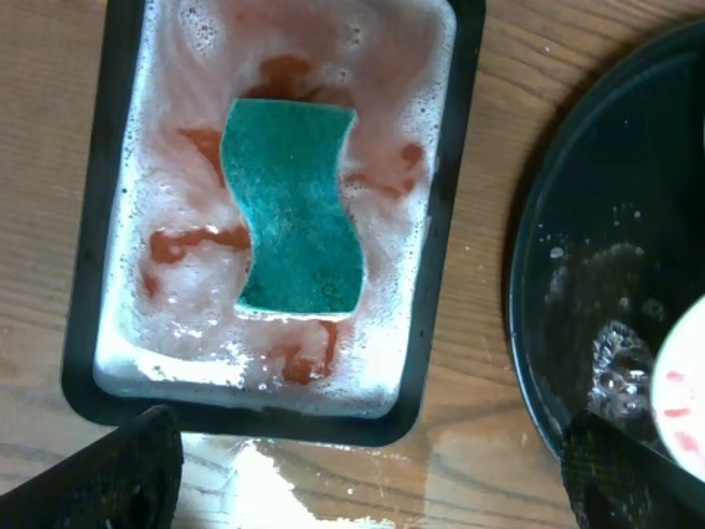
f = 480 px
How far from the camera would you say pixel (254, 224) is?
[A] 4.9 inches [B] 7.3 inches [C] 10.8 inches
C
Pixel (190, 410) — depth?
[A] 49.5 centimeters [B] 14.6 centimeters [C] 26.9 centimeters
C
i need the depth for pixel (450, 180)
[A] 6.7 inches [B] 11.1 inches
B
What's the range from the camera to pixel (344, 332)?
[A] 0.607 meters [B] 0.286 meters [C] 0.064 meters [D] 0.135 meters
B
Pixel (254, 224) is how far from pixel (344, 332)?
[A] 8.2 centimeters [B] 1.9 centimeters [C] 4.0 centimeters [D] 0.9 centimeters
A
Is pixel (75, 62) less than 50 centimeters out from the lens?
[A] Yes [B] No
A
